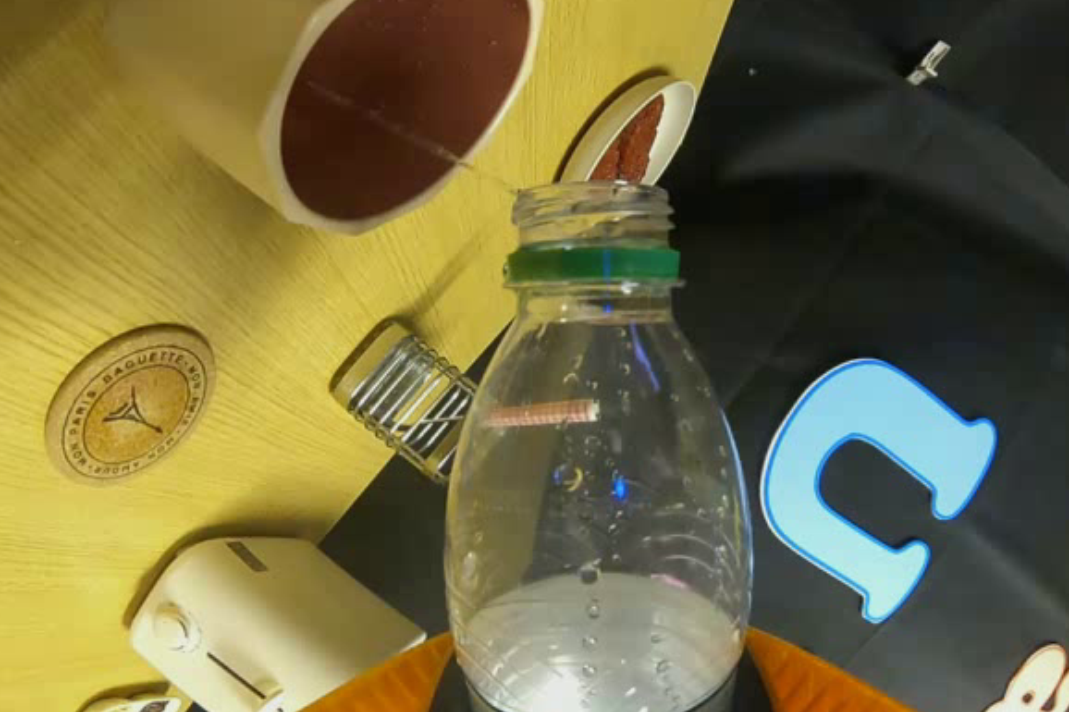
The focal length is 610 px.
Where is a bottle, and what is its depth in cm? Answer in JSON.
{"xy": [596, 502], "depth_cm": 9.6}
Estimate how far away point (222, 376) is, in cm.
27.3
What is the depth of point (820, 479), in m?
0.685
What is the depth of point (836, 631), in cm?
64.3
